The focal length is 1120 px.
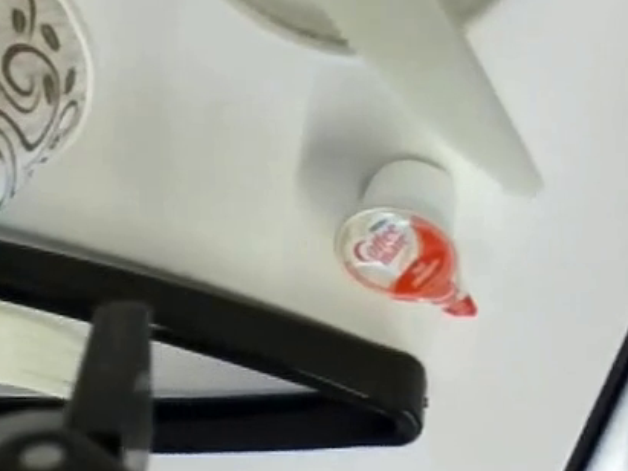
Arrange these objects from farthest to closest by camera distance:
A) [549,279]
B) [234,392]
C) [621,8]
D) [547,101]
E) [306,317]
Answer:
[234,392]
[306,317]
[549,279]
[547,101]
[621,8]

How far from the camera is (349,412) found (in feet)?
1.27

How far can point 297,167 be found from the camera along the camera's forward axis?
0.34 meters

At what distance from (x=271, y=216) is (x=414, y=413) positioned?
0.266 ft

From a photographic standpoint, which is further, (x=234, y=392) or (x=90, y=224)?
(x=234, y=392)

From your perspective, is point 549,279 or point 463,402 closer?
point 549,279

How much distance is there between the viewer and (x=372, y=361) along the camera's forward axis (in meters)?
0.37

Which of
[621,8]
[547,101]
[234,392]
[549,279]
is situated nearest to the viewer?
[621,8]

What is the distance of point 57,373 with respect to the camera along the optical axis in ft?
0.83

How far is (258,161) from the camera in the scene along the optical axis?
0.34m

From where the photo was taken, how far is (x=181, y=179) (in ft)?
1.15

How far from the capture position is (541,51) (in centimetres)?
30.3

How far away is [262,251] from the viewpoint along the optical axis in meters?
0.36

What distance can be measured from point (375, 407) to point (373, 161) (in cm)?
8.3

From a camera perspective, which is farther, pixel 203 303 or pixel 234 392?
pixel 234 392

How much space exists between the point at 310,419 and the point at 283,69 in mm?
136

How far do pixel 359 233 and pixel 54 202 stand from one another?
110 mm

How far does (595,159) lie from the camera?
12.66 inches

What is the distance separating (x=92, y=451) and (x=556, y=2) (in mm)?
217

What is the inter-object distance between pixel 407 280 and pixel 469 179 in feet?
0.12

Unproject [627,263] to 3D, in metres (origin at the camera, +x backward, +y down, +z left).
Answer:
(-0.343, 0.008, -0.093)

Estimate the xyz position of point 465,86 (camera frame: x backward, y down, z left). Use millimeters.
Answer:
(-178, -23, -24)

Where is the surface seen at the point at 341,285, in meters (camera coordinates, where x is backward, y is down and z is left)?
(-0.366, 0.016, -0.009)
